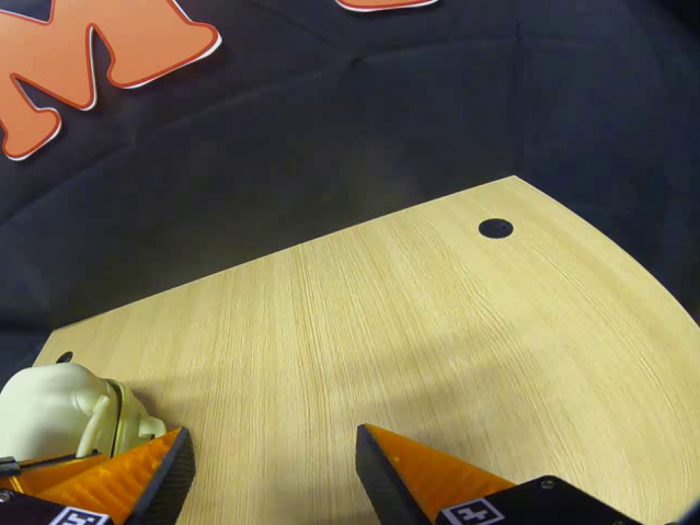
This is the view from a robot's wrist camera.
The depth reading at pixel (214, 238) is 54.2 cm.
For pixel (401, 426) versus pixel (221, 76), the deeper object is pixel (221, 76).
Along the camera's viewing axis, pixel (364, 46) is 39.3 cm out.
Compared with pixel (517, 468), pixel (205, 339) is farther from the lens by 23.6 cm.
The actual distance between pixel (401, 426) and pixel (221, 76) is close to 48.4 cm.
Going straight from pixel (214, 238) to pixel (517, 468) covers 53.4 cm.
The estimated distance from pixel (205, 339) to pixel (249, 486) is 26.6 cm.
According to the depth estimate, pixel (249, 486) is 27.9 cm from the camera.
